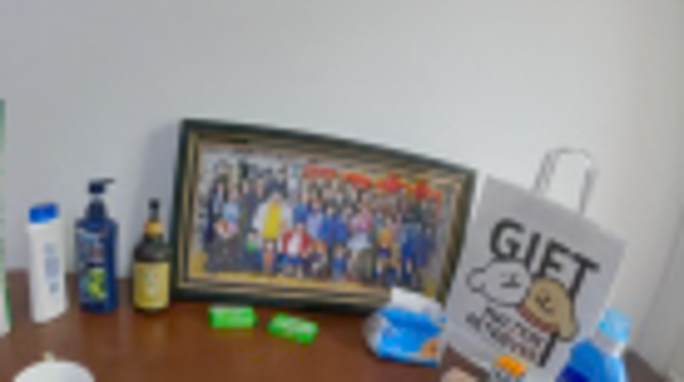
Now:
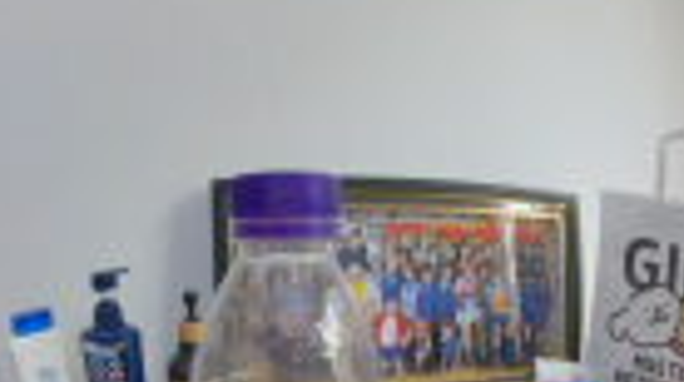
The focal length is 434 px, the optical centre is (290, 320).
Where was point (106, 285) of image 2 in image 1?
[97, 190]
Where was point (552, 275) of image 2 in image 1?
[439, 228]
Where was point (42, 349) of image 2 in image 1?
[48, 232]
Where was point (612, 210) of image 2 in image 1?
[491, 192]
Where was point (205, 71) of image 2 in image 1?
[191, 31]
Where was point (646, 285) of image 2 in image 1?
[505, 256]
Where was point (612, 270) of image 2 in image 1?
[479, 237]
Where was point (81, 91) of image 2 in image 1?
[92, 33]
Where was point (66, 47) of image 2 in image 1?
out of view
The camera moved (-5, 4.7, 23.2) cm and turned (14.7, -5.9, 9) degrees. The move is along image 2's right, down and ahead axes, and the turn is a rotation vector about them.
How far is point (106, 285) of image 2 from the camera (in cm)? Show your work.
Match in image 1: (97, 190)
Lens distortion: too large to triangulate
Estimated depth ≈ 46.8 cm
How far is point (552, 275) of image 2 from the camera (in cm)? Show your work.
Match in image 1: (439, 228)
Lens distortion: too large to triangulate
Estimated depth ≈ 63.5 cm
